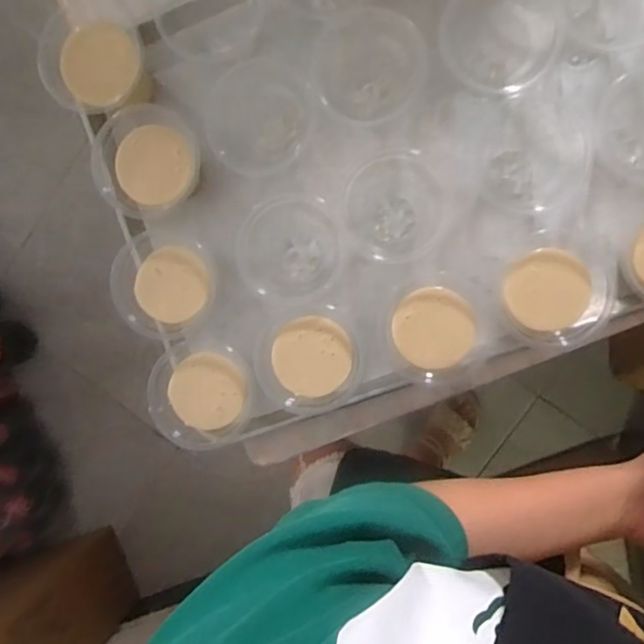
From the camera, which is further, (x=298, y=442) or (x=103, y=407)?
(x=103, y=407)

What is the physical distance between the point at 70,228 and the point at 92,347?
0.936 ft

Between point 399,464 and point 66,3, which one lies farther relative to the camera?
point 399,464

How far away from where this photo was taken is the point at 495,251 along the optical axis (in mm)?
560

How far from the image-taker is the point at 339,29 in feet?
1.844

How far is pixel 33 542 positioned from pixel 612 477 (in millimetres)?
1309

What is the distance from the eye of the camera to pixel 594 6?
53.3 centimetres

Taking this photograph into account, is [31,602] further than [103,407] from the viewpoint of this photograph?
No

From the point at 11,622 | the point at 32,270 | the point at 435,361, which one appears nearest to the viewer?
the point at 435,361

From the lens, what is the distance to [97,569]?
1.290 m

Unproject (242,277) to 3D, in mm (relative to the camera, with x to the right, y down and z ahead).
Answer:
(-77, -42, 580)

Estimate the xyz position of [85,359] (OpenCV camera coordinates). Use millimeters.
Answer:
(-569, 91, 1444)

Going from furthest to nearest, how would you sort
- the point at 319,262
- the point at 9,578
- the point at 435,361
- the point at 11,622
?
the point at 9,578 → the point at 11,622 → the point at 319,262 → the point at 435,361

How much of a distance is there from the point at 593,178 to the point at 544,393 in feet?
2.812

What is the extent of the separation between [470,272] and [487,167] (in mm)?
97

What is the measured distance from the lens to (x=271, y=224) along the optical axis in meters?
0.581

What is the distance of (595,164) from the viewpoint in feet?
1.768

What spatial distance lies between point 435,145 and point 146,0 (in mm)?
316

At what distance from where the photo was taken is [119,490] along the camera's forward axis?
145.7 centimetres

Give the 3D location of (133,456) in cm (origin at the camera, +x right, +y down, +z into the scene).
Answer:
(-46.1, 32.9, 146.7)

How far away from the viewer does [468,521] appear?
1.400 ft

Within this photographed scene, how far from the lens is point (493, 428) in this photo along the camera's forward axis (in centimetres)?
133.3

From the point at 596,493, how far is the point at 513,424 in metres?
0.910
